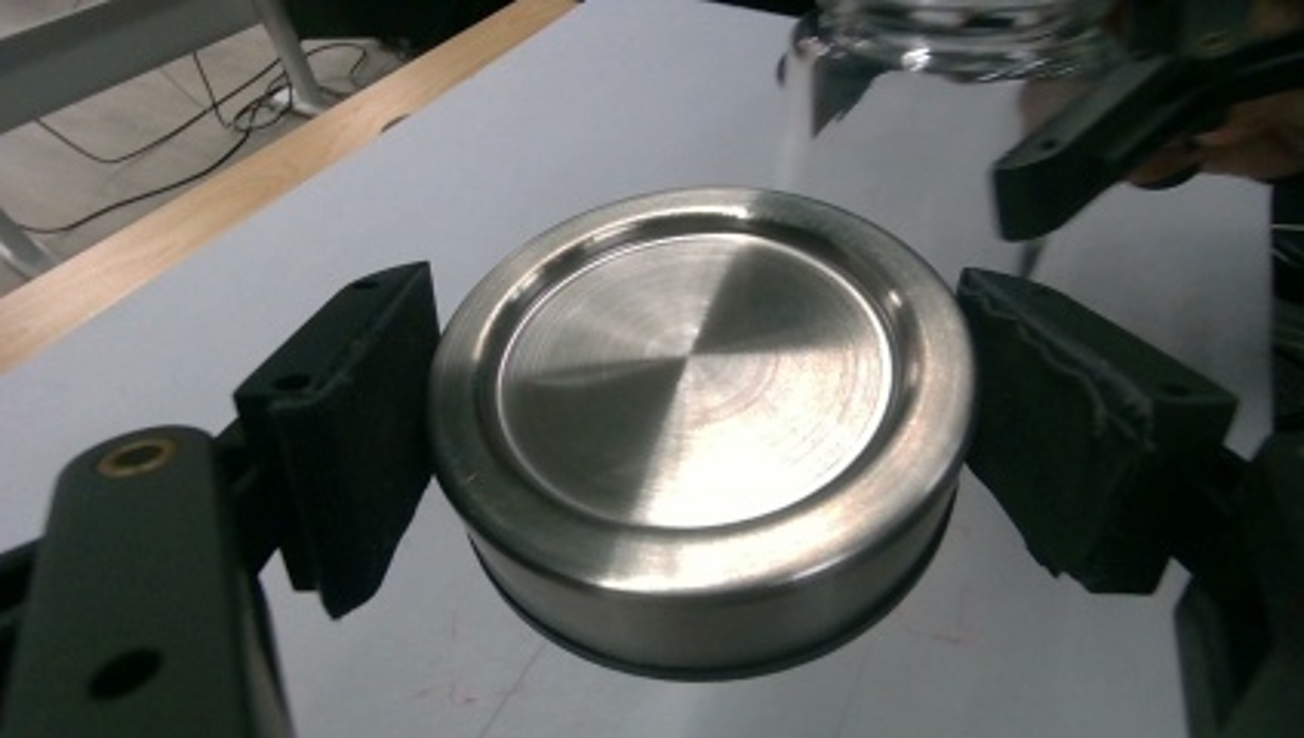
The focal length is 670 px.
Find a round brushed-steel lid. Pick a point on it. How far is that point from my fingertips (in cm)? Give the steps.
Where the fingertips would meet: pixel (681, 340), depth ≈ 10.8 cm
Round brushed-steel lid: pixel (702, 376), depth ≈ 9.2 cm
Ahead = object depth - fingertip depth = 9.2 - 10.8 = -1.6 cm
Right of the fingertips ≈ 0.2 cm
Down from the fingertips ≈ 0.6 cm
Straight-line distance = √(ahead² + right² + down²) = √((-1.6)² + 0.2² + 0.6²) = 1.7 cm
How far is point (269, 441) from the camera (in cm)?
7.1
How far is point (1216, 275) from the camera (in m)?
0.323
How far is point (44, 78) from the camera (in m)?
1.323
